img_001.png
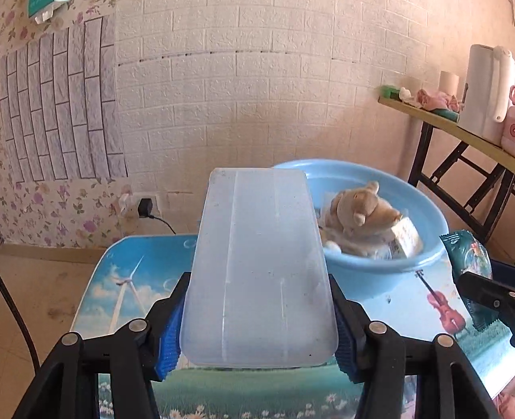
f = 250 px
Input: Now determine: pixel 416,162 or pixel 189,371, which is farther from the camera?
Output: Pixel 416,162.
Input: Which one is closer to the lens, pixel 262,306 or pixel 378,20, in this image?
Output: Pixel 262,306.
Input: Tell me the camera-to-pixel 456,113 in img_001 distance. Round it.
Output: 51 centimetres.
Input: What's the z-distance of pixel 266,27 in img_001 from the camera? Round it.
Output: 58 centimetres.
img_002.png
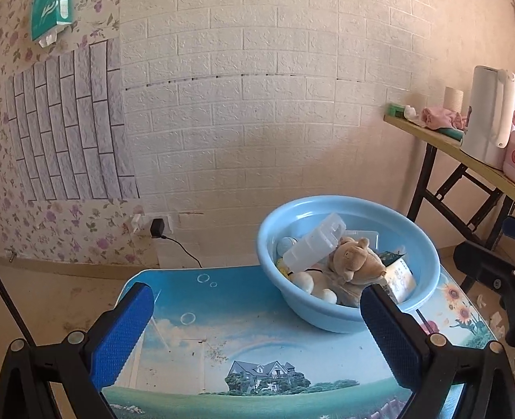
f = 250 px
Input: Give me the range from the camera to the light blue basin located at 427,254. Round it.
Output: 28 centimetres.
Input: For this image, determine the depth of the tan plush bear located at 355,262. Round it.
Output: 24 centimetres.
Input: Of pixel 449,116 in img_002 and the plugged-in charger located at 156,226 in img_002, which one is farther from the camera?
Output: The plugged-in charger located at 156,226 in img_002.
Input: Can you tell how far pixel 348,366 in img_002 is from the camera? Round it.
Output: 24 centimetres.
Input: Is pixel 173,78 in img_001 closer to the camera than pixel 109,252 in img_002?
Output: Yes.
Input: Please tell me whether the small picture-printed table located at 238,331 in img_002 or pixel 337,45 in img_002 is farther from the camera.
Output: Pixel 337,45 in img_002.
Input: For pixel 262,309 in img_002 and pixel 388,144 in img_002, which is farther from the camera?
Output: Pixel 388,144 in img_002.
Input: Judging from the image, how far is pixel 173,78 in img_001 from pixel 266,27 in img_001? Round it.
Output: 32 centimetres.
